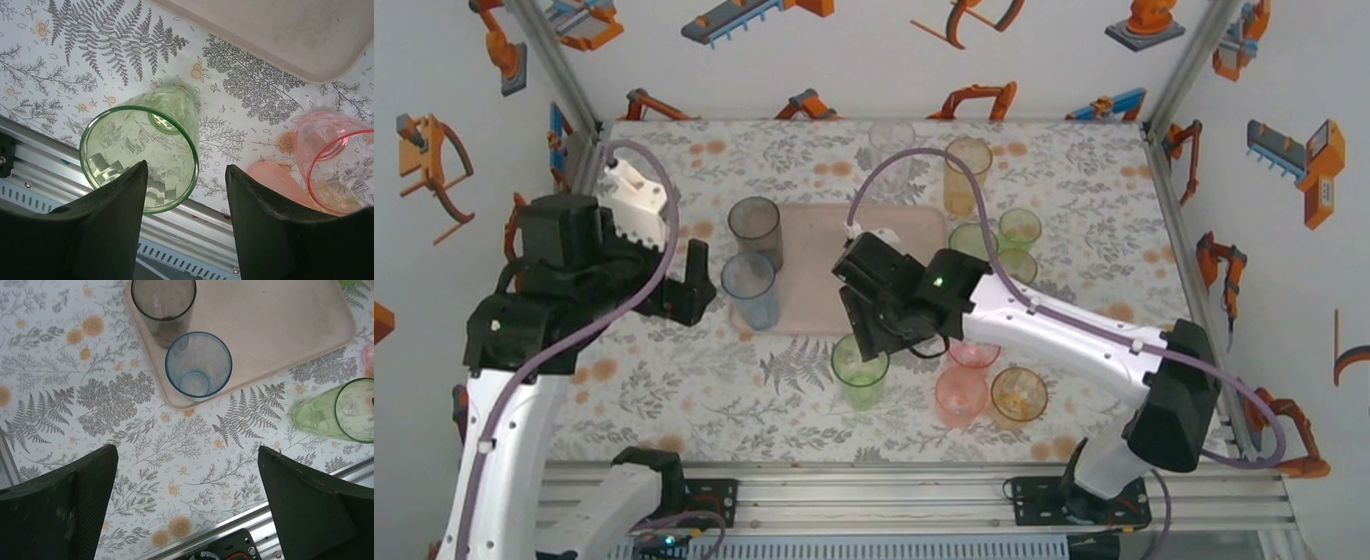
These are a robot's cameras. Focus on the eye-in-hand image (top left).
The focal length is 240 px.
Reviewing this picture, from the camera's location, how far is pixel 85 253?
0.063 m

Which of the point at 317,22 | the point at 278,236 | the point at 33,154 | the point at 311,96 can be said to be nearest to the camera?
the point at 278,236

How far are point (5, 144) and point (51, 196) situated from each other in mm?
99

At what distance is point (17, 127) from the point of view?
1.061ft

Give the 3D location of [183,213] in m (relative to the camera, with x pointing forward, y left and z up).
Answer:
(0.350, 0.005, -0.110)

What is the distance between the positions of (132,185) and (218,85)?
0.188m

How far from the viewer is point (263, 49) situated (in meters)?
0.245

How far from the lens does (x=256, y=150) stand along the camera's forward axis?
0.295m

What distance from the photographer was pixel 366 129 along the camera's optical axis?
0.180 m

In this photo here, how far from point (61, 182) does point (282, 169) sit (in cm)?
31.3

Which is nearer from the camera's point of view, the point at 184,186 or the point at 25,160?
the point at 184,186

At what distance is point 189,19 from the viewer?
242 mm

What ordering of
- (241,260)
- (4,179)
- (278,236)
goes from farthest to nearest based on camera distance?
1. (4,179)
2. (241,260)
3. (278,236)

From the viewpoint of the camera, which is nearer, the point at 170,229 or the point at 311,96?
the point at 311,96

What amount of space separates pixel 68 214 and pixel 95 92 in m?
0.249

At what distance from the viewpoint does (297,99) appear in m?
0.264

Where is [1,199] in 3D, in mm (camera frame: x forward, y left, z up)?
(387, 306, -99)

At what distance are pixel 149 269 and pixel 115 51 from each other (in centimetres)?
35.6

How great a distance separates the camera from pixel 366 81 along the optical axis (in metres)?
0.248

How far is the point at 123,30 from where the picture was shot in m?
0.256

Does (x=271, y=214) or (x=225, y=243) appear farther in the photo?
(x=225, y=243)

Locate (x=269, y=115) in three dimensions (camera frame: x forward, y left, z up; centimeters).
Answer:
(27.5, -9.8, 2.9)

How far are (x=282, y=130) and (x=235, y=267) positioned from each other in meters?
0.241
